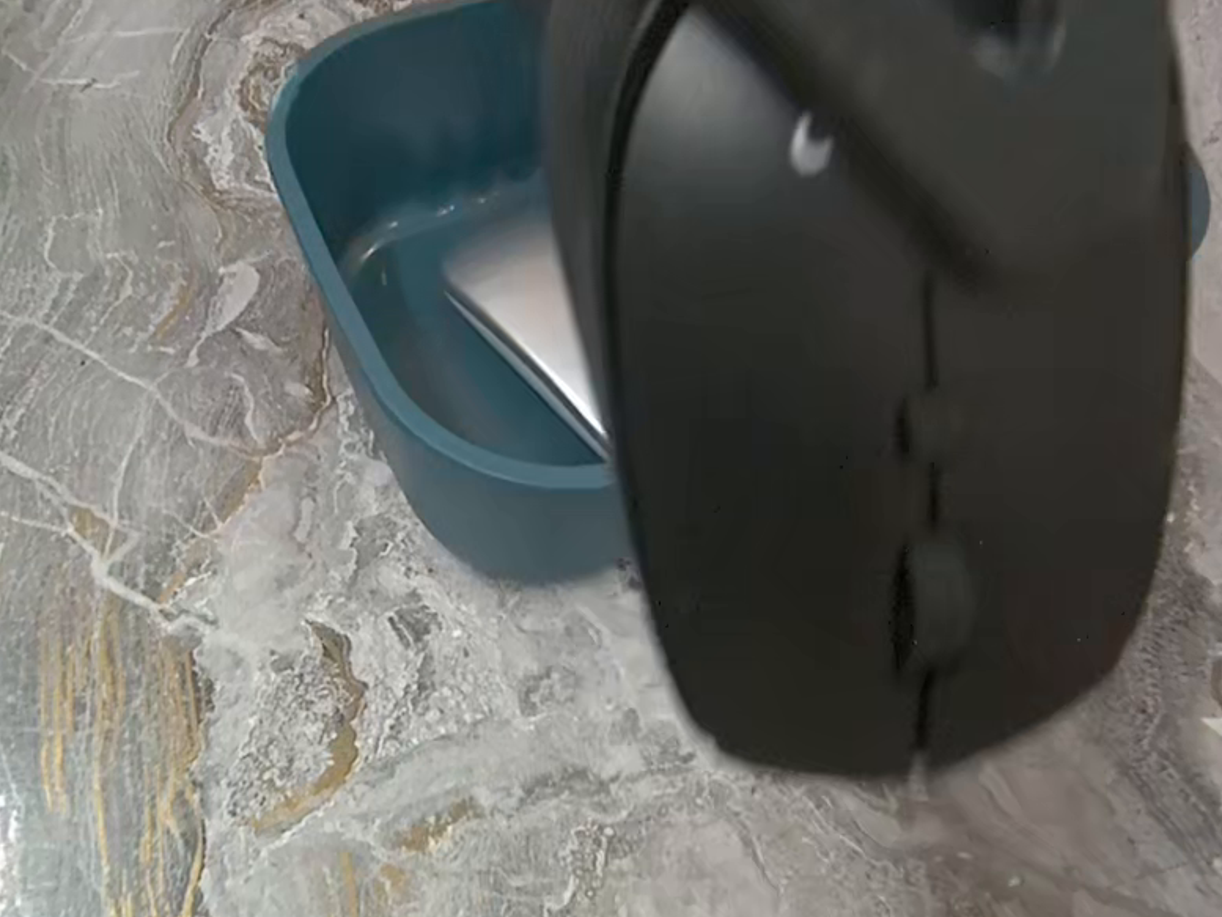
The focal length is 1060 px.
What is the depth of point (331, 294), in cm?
25.4
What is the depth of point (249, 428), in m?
0.314
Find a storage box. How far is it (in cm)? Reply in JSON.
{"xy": [398, 154], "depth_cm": 33.4}
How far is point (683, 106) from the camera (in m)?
0.094
